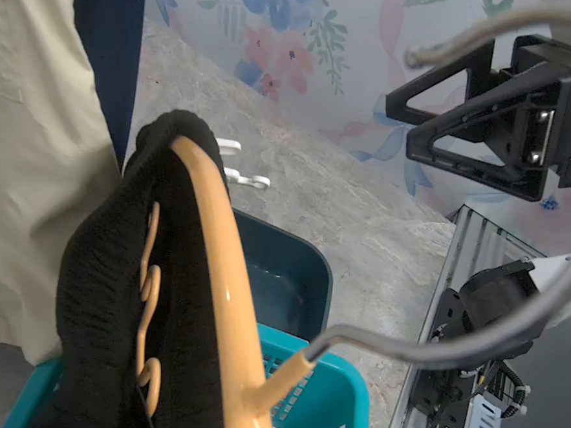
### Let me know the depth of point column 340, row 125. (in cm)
about 82.8 centimeters

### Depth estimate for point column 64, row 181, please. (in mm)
about 242 millimeters

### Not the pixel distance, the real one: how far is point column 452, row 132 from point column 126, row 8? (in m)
about 0.198 meters

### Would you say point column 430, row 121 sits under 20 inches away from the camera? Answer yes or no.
yes

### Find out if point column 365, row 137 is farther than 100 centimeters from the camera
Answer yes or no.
no

